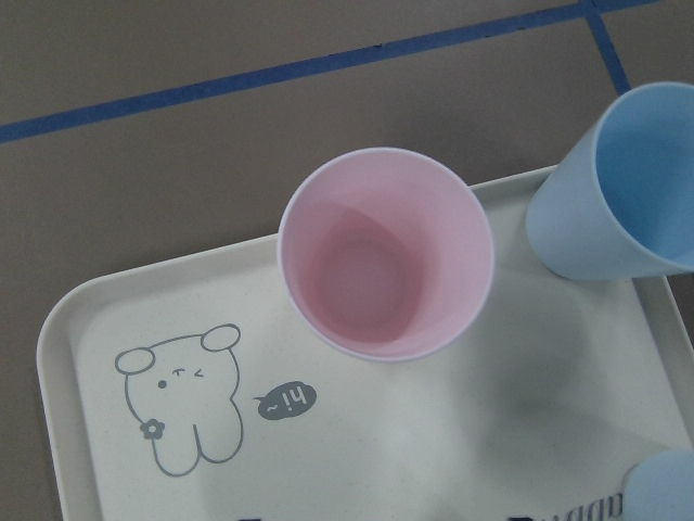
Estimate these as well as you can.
What distance separates the spot at pixel column 640, row 115 from the camera? -> 0.212 metres.
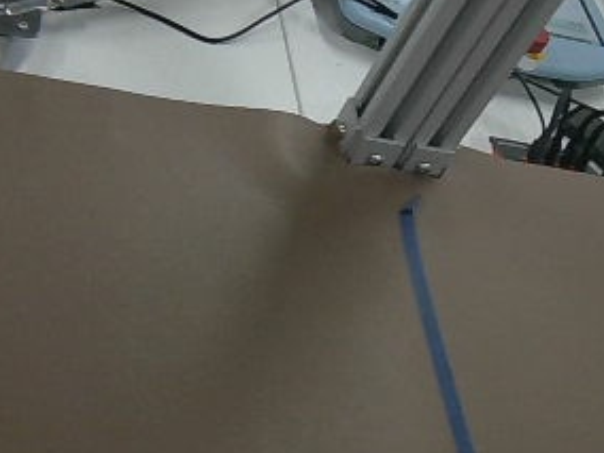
What distance separates the spot at pixel column 356, row 171 from the camera? -> 0.562 metres.
